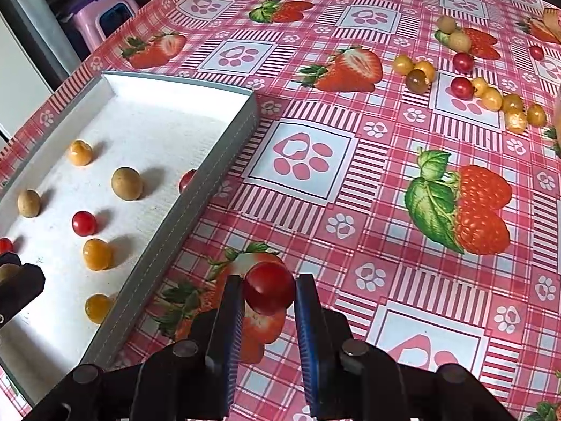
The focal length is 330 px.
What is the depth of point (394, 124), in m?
0.258
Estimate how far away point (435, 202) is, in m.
0.212
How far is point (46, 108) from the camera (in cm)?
30.7
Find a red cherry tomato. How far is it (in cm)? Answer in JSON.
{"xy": [268, 285], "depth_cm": 11.9}
